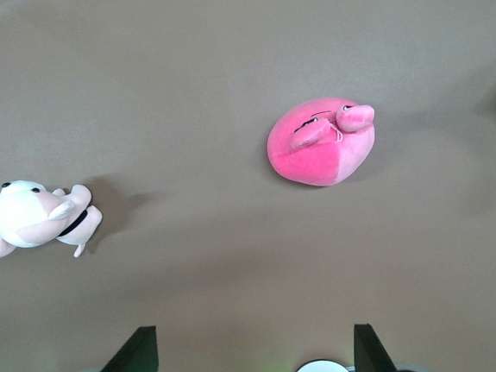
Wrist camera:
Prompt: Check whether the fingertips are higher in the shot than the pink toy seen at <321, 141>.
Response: No.

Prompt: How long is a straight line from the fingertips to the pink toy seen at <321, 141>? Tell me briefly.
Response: Approximately 391 mm.

